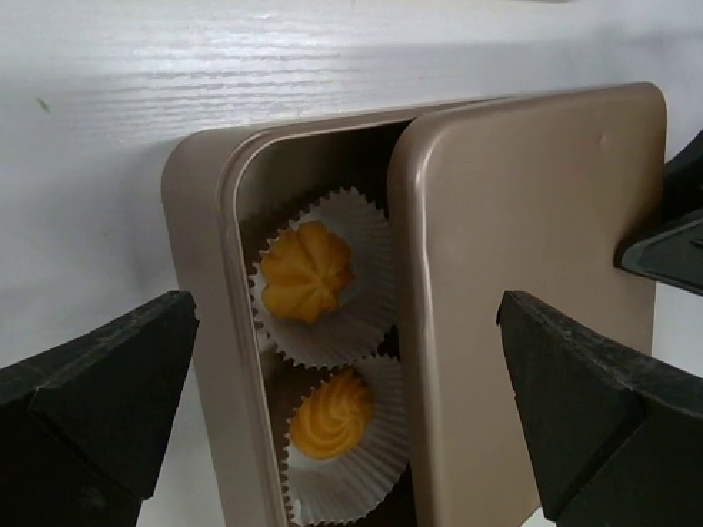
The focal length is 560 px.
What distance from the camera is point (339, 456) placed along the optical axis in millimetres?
260

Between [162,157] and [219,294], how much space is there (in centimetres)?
5.8

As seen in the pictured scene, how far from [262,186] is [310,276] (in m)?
0.041

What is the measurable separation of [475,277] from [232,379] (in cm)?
9.1

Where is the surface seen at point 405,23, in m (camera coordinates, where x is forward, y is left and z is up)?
(0.247, -0.024, 0.108)

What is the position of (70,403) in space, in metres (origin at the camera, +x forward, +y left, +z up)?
(0.091, 0.045, -0.022)

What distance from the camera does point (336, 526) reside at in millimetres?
259

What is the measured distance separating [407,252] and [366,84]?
3.77 inches

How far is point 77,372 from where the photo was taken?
9.3 cm

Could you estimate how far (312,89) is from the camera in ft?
0.745

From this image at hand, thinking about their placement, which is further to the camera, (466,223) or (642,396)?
(466,223)

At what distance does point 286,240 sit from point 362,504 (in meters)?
0.122

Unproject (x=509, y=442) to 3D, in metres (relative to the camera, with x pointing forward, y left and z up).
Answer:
(0.229, -0.065, -0.073)

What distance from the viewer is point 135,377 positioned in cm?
11.4

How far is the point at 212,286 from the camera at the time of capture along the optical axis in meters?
0.183

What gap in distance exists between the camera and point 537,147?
21.1cm

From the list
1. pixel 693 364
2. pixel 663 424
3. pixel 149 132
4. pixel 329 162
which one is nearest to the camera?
pixel 663 424

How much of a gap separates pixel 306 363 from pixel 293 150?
0.276ft

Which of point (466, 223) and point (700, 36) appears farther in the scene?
point (700, 36)

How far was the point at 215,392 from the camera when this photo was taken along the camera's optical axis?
207mm

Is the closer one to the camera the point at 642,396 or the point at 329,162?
the point at 642,396

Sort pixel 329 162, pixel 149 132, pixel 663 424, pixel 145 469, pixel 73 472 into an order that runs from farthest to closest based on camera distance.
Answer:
1. pixel 329 162
2. pixel 149 132
3. pixel 145 469
4. pixel 73 472
5. pixel 663 424

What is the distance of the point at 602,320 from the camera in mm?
266
